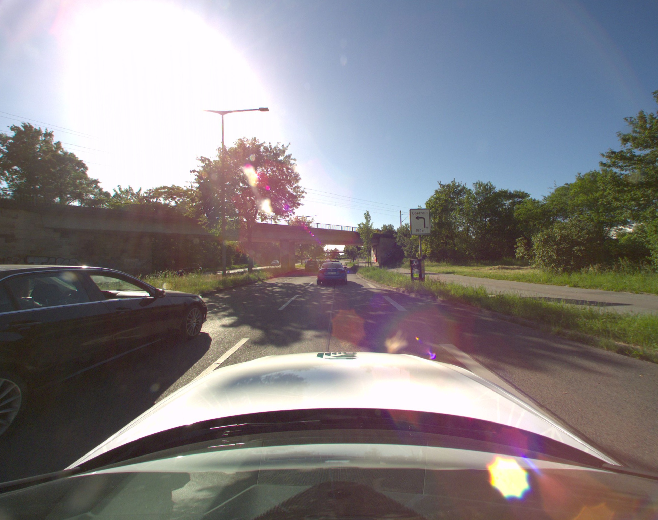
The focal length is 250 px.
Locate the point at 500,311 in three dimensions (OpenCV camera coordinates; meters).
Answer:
(4.43, 1.39, 6.54)

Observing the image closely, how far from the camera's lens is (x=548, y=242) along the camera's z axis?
12521 millimetres

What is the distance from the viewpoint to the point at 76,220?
21304 millimetres

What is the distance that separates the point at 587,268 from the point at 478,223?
25.5 m

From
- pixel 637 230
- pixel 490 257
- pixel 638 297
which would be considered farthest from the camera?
pixel 490 257

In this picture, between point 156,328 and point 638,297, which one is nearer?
point 156,328

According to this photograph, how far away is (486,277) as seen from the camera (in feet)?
49.5

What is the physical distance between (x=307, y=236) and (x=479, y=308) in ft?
103

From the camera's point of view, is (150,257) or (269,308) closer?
(269,308)

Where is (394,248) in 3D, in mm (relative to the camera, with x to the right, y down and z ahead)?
(11437, -1902, 45992)

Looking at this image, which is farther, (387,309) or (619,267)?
(619,267)

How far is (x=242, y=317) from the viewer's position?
6.56 metres

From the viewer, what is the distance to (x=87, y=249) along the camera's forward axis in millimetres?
23562

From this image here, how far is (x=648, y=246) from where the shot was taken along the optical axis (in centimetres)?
906

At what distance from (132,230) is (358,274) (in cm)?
2242

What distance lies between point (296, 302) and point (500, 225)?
3580cm

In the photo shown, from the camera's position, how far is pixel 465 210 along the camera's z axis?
38.9m

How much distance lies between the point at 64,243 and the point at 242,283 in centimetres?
1972

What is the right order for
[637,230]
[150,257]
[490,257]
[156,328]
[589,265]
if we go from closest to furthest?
[156,328]
[637,230]
[589,265]
[150,257]
[490,257]

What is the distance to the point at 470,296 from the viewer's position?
8.01 metres

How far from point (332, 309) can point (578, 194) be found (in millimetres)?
42458

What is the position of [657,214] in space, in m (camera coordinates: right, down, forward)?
(12.31, -1.64, 9.35)

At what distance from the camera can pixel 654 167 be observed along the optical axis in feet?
32.2
